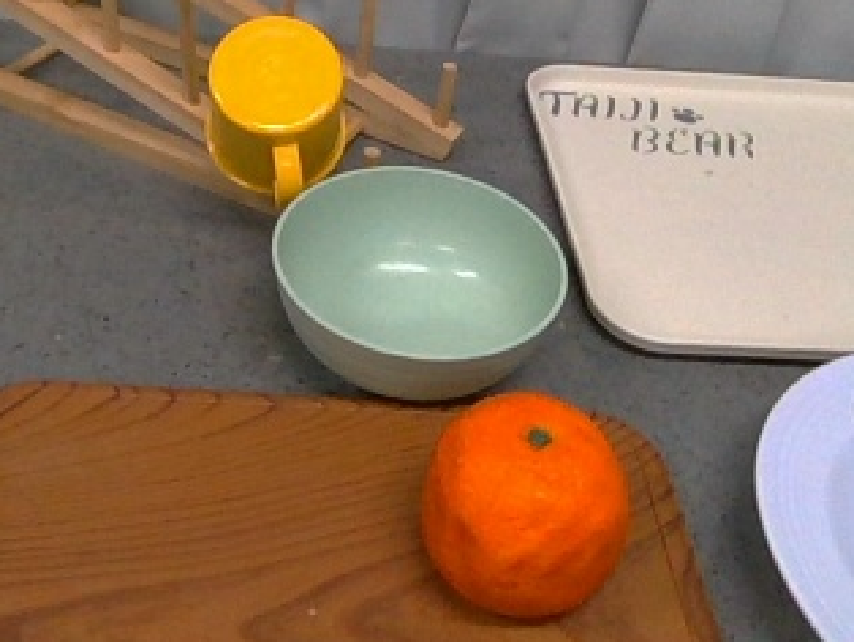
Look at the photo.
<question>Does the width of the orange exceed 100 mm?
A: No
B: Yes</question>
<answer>A</answer>
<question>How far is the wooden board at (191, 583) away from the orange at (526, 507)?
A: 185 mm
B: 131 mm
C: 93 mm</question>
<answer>B</answer>
